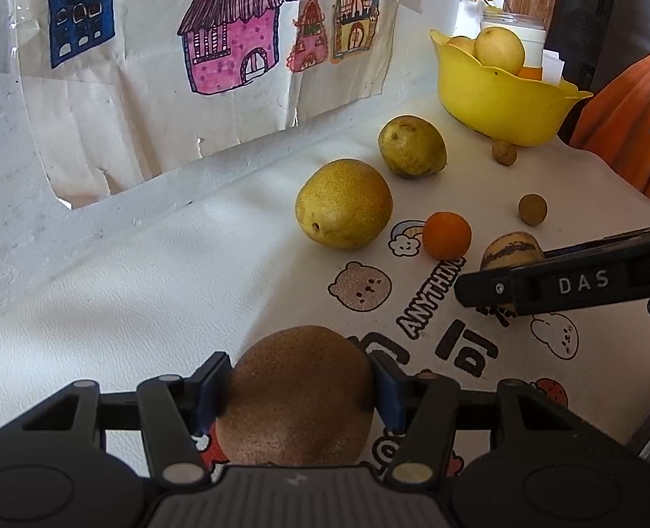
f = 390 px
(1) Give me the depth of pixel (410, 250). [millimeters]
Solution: 259
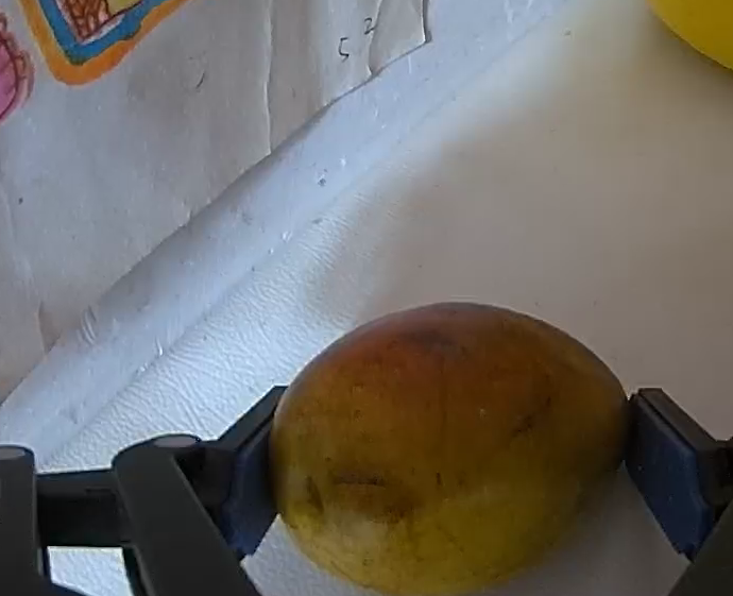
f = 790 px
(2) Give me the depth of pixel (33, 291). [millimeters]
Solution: 150
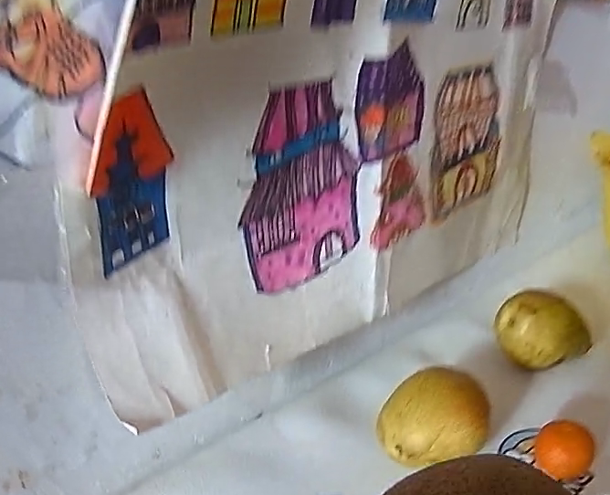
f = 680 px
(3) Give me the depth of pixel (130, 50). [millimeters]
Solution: 272
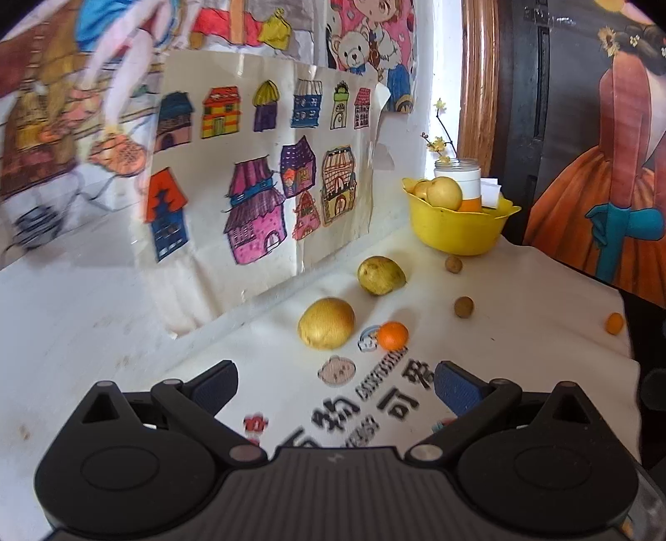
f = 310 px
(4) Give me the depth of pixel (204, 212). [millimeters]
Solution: 268
